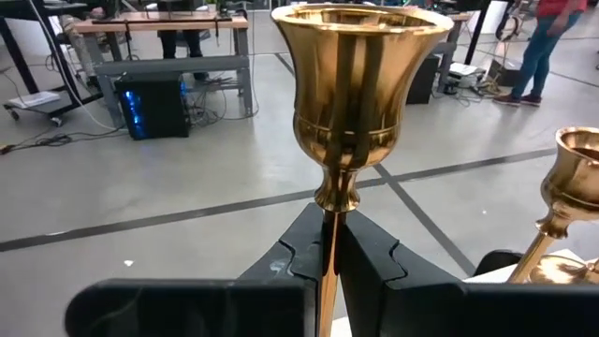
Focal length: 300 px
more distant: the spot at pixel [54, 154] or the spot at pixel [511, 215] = spot at pixel [54, 154]
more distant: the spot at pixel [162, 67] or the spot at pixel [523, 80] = spot at pixel [523, 80]
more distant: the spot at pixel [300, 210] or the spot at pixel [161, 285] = spot at pixel [300, 210]
